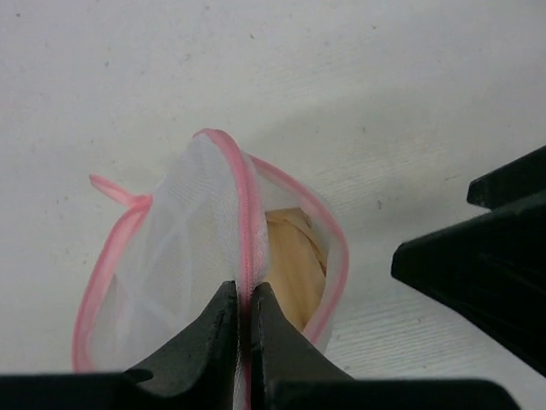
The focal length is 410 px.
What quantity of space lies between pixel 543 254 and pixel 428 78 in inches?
10.74

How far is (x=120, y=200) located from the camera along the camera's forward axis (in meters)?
0.355

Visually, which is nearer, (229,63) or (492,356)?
(492,356)

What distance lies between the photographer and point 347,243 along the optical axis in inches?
13.25

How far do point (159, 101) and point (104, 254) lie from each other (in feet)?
0.463

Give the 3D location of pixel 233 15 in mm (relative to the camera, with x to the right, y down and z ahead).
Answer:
(-35, -168, 372)

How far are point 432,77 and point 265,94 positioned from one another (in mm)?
143

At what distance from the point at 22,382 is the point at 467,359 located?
35.1cm

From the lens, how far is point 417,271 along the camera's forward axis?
0.146 metres

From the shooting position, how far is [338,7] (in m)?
0.367

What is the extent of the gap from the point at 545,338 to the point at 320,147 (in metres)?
0.250

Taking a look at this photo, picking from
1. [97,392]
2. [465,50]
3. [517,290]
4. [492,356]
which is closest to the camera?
[97,392]

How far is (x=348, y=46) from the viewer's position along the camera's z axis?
36.1cm

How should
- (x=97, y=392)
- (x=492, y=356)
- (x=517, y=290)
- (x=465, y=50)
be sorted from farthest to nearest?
(x=465, y=50)
(x=492, y=356)
(x=517, y=290)
(x=97, y=392)

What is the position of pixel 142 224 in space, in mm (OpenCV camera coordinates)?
(-107, 16, 337)

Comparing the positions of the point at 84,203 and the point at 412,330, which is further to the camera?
the point at 84,203

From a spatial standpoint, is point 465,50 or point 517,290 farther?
point 465,50

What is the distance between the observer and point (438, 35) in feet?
1.171

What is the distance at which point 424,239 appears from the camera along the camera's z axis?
0.142 m

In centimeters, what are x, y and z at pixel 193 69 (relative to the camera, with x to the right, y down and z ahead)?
(-7.0, -11.9, 36.8)

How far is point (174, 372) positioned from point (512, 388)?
334 mm

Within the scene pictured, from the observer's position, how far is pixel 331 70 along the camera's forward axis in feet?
1.178

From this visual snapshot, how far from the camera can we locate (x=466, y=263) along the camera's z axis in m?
0.131
